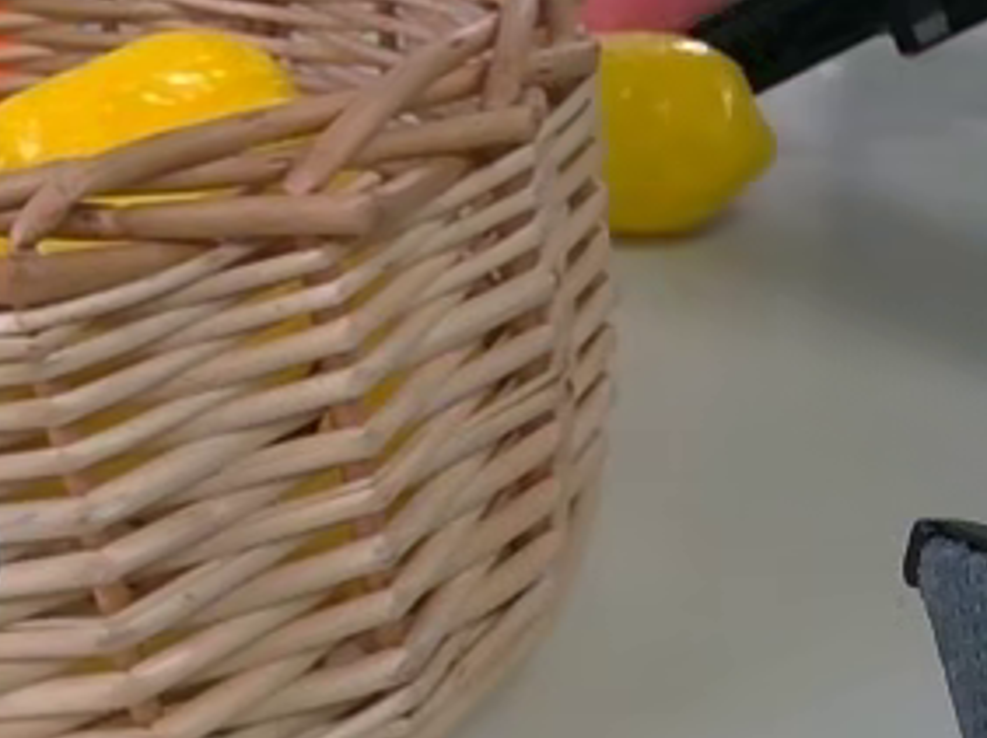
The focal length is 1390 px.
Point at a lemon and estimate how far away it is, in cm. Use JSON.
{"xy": [691, 145], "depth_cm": 35.6}
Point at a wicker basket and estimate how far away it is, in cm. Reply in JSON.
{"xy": [271, 424], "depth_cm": 16.9}
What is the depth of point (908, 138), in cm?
42.8
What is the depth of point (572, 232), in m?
0.205
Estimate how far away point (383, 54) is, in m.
0.282
